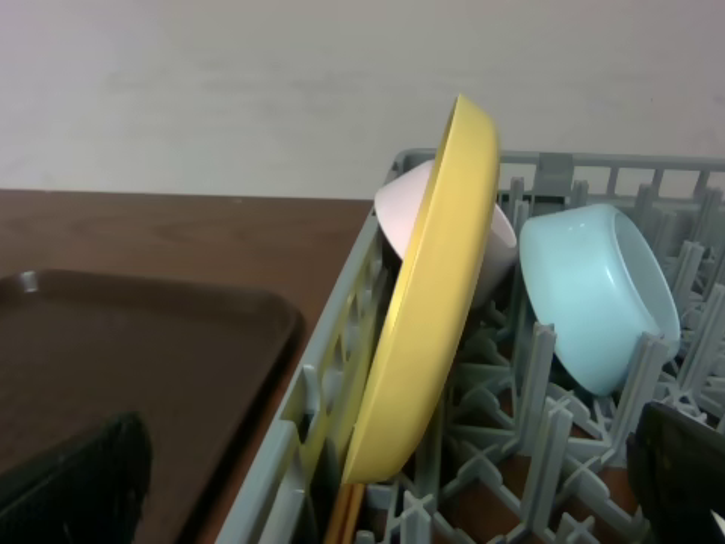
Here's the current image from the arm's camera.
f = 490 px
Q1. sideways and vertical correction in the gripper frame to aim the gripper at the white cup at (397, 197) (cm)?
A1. 0.9 to the right, then 2.6 down

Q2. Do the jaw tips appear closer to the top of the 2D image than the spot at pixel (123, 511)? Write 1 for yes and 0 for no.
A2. 1

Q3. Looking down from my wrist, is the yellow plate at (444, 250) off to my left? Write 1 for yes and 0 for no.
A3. 0

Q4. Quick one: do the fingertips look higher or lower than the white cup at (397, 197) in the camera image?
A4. lower

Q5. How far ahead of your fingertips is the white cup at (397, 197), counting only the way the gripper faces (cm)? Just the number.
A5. 26.5

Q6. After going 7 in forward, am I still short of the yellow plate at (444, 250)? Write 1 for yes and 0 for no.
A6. 0

